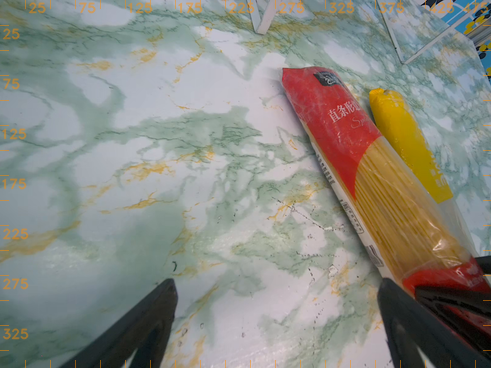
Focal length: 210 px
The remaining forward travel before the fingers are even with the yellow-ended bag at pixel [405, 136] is 0.19 m.
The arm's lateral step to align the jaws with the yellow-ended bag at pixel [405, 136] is 0.16 m to the right.
